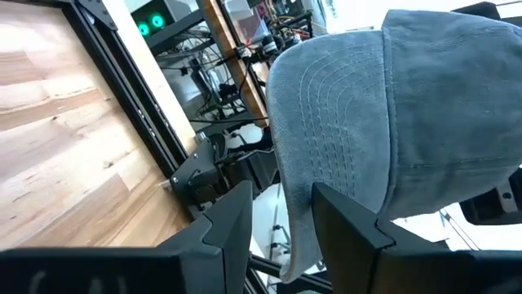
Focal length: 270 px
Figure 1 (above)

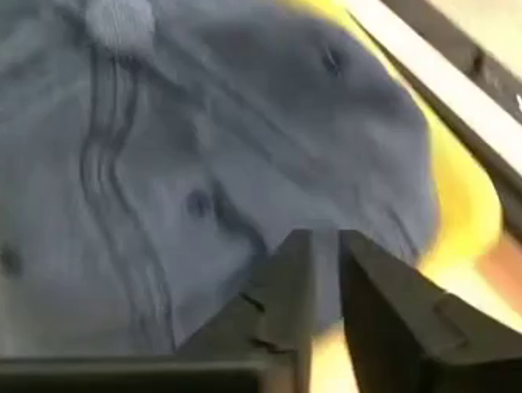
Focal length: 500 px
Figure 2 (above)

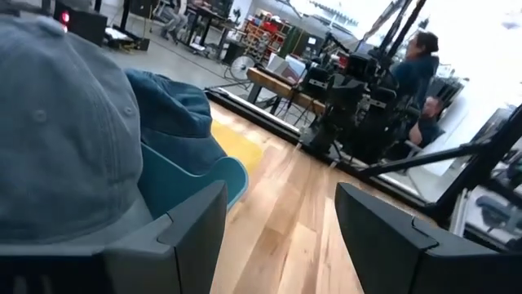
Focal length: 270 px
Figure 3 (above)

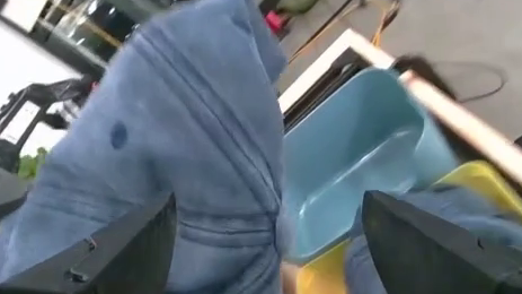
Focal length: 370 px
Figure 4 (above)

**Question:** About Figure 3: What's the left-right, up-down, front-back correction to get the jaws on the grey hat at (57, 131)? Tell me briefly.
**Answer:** 13.7 cm left, 1.1 cm up and 5.8 cm forward, relative to the hand.

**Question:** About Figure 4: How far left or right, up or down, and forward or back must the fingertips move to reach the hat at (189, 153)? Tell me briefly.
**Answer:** To get to the hat at (189, 153): 2.7 cm left, 1.1 cm up and 1.4 cm forward.

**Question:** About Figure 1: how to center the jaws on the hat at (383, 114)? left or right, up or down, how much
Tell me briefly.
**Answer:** 4.9 cm right and 2.7 cm up to line up with the hat at (383, 114).

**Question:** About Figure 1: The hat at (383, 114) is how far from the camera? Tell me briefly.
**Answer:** That's 12.8 cm.

